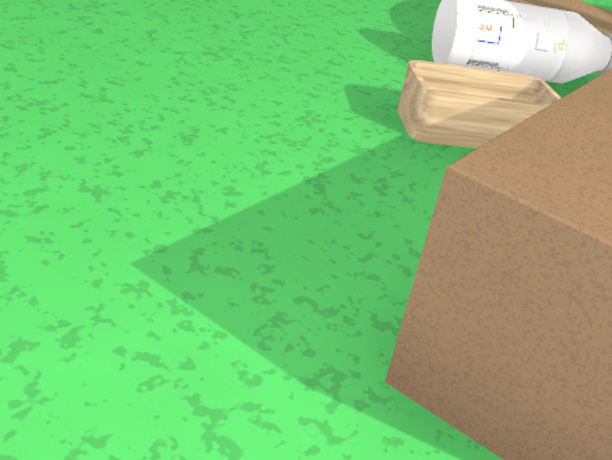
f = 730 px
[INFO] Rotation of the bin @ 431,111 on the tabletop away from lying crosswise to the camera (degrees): 5
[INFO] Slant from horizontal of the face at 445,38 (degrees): 90
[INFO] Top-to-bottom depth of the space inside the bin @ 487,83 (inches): 1.1
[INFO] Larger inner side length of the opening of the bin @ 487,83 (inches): 3.2
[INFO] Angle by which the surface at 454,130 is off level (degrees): 90
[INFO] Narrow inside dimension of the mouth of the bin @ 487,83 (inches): 1.6
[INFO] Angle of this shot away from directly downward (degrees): 57
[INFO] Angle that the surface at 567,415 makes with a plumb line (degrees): 0
